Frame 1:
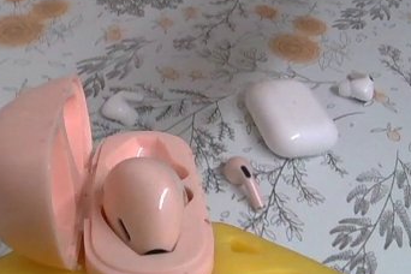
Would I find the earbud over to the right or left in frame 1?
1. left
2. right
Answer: 1. left
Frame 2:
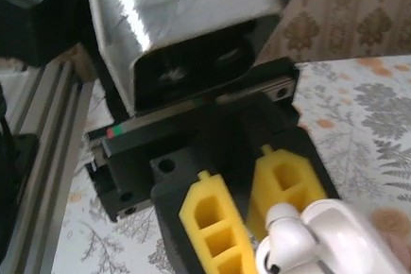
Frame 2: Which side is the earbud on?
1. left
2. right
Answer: 2. right
